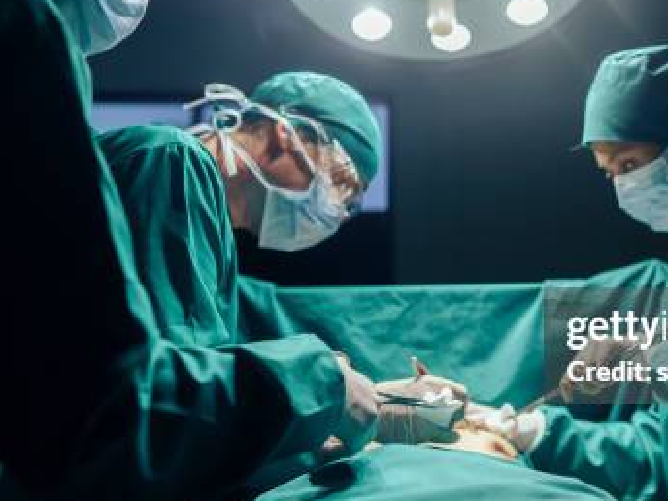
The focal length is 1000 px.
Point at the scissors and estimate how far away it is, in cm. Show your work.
Position in the image: (428, 408)
Edges: (379, 397), (463, 414)
Size in the image = √((463 − 379)² + (414 − 397)²) = 86 px
Real size ≈ 10.1 cm
Depth = focal length × real size / size in the image = 1000 × 10.1 / 86 = 117.4 cm
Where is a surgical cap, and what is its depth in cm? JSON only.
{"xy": [663, 98], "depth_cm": 130.8}
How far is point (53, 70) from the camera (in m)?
0.711
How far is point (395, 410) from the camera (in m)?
1.202
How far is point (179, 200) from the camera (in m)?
0.936
